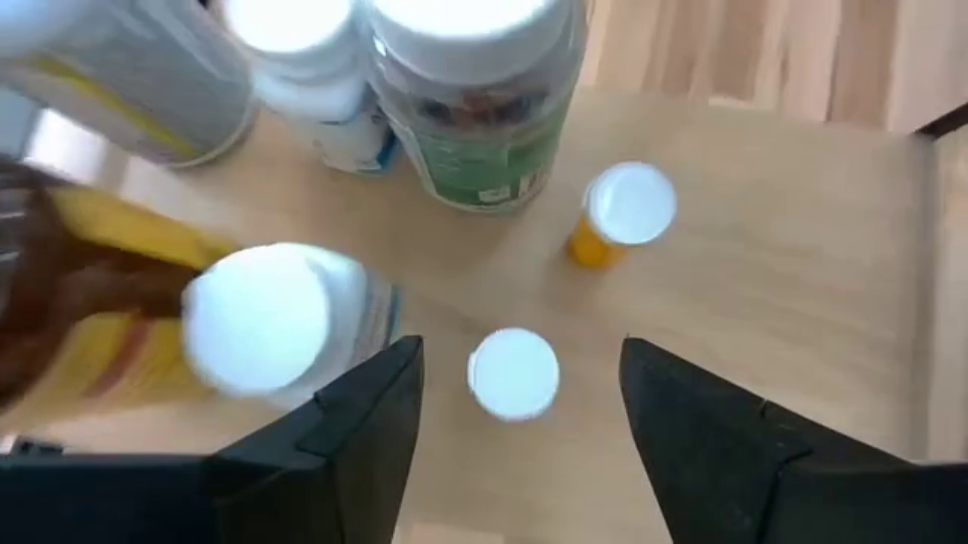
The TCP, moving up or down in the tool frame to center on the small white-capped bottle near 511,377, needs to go 2 cm down.
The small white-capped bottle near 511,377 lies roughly 4 cm from the fingertips.
